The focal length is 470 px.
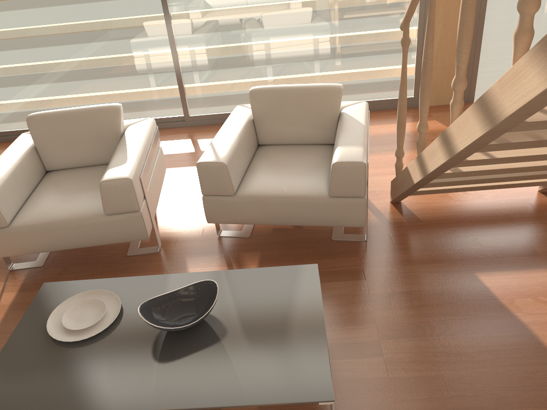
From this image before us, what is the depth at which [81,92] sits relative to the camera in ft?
14.4

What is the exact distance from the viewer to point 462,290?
2.31 meters

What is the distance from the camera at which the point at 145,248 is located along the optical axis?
2.85 metres

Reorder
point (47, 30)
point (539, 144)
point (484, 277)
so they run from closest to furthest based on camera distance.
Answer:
1. point (539, 144)
2. point (484, 277)
3. point (47, 30)

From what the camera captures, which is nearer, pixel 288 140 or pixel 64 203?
pixel 64 203

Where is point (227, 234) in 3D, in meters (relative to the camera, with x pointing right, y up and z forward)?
(-0.28, -0.18, 2.90)

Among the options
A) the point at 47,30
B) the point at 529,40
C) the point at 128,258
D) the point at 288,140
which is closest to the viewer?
the point at 529,40

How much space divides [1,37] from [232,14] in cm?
204

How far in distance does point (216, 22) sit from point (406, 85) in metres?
2.10

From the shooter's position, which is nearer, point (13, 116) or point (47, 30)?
point (47, 30)

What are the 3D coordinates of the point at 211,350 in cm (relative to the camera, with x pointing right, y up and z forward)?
(-23, -53, 174)

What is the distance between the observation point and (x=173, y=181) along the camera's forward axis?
141 inches

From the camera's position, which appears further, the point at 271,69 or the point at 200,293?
the point at 271,69

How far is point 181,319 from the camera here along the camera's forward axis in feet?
6.16

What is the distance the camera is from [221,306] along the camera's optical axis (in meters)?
1.93

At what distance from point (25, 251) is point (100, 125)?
0.86 metres

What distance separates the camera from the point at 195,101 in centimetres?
440

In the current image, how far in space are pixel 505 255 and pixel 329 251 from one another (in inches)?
36.4

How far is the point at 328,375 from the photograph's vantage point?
1.60 m

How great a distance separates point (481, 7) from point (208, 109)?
8.24ft

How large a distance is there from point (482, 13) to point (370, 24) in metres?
0.93

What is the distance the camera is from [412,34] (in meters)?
4.08

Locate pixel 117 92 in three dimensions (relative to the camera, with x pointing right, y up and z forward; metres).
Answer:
(-1.45, 1.04, 4.39)
